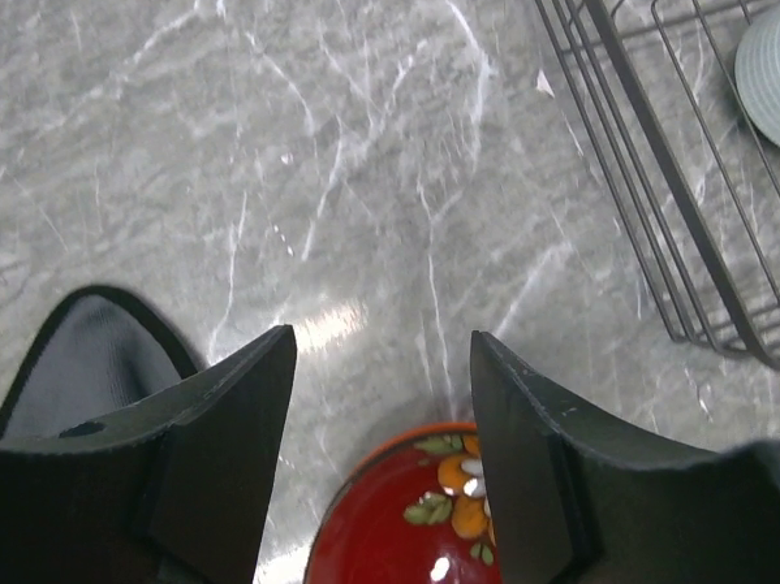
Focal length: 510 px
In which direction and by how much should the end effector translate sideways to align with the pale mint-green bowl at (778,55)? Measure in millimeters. 224 mm right
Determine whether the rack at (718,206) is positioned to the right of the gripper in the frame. Yes
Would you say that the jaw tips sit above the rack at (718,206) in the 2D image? No
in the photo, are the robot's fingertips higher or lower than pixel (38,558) Higher
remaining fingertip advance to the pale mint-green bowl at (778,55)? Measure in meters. Approx. 0.212 m
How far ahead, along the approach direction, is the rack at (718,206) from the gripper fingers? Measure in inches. Approx. 6.8 in
